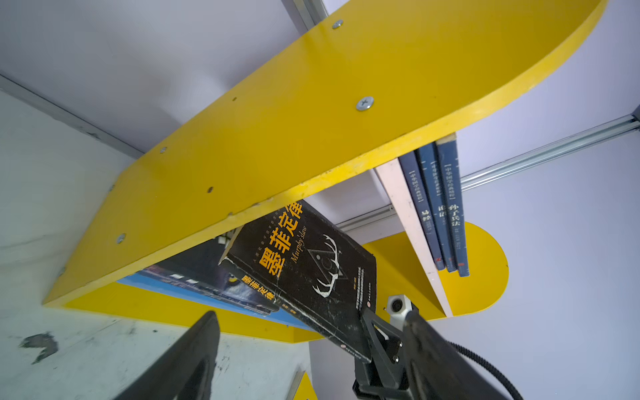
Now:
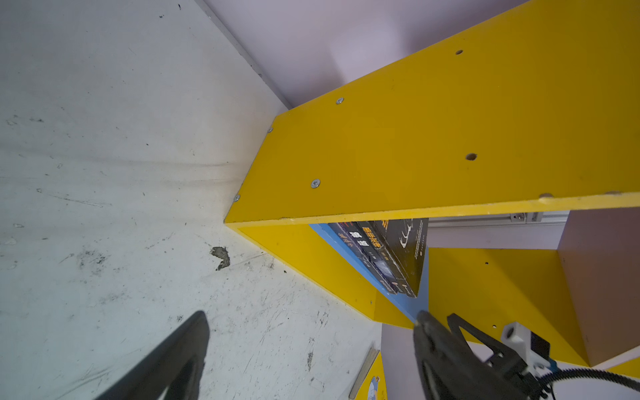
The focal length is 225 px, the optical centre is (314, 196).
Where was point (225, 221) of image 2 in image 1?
[44, 302]
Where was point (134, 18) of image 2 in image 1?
out of view
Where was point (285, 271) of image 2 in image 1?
[155, 330]
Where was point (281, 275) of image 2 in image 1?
[149, 336]
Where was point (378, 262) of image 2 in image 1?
[225, 292]
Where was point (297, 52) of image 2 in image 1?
[130, 108]
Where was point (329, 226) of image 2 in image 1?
[143, 275]
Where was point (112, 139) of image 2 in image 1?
out of view
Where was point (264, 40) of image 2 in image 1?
[88, 101]
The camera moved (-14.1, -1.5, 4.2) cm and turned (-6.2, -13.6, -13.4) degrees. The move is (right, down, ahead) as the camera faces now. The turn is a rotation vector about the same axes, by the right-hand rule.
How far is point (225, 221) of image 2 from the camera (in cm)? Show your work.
Same point in image 1: (44, 302)
Lens distortion: small
With the camera's turn undone = (44, 302) rotated by (6.2, 13.6, 13.4) degrees = (142, 211)
Parallax in x = 142 - 225 = -83 px
Pixels from centre = 142 - 314 = -172 px
Depth = (focal length * move right - pixels from centre * move ahead) / parallax = (225 * (-14.1) - (-172) * 4.2) / (-83) = (-3172.5 - (-722.4)) / (-83) = -2450.1 / (-83) = 29.5 cm
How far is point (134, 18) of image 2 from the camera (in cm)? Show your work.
Same point in image 1: out of view, so can't triangulate
Depth by eye: about 23.9 cm
